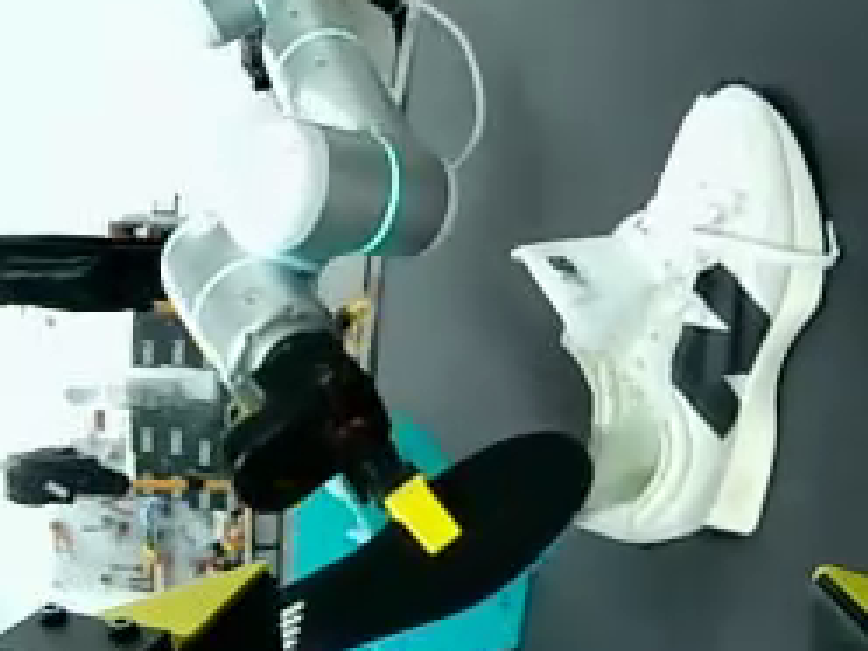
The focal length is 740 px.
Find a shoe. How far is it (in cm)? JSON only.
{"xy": [687, 302], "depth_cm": 41.3}
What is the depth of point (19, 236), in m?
2.021
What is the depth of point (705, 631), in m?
0.480
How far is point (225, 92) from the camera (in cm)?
304.6
